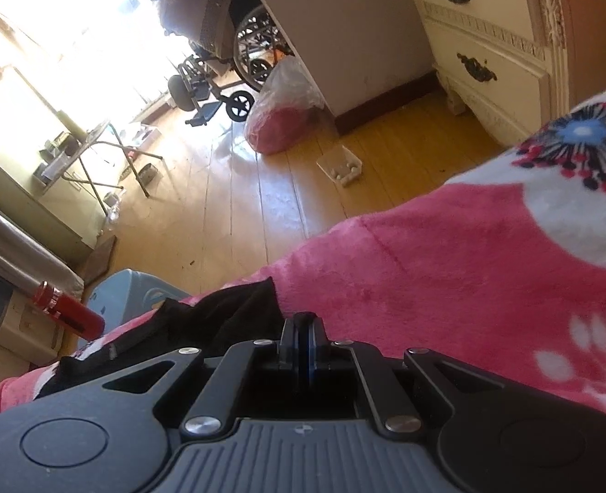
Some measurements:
From the viewpoint of this photo, the spot at pixel x=119, y=160 is two thousand two hundred fifty-seven millimetres away.
Straight-line distance, the spot at pixel x=460, y=46 to the spot at pixel x=260, y=60: one thousand two hundred sixty-three millimetres.
For the spot at pixel x=460, y=46 versus the spot at pixel x=321, y=389, the deeper object is the spot at pixel x=460, y=46.
